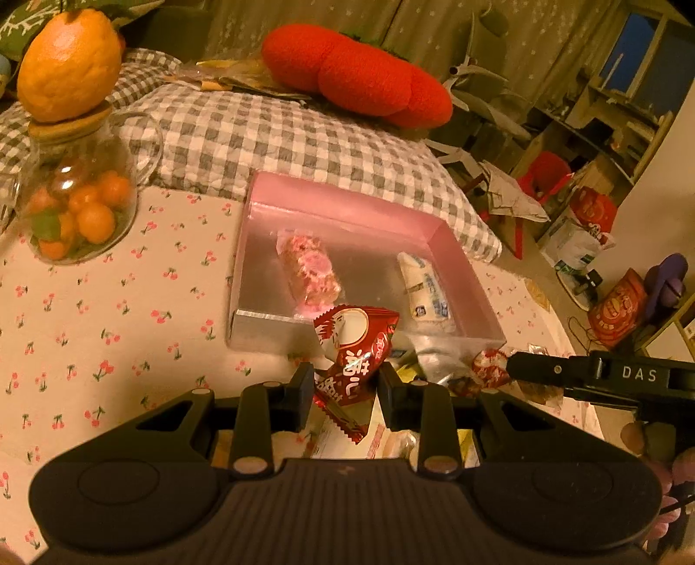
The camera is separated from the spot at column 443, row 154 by 1.780 m.
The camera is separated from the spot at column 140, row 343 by 0.203 m.
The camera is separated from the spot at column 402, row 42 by 1.417 m.
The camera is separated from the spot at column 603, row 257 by 1.289 m.
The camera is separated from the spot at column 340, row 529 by 0.042 m.
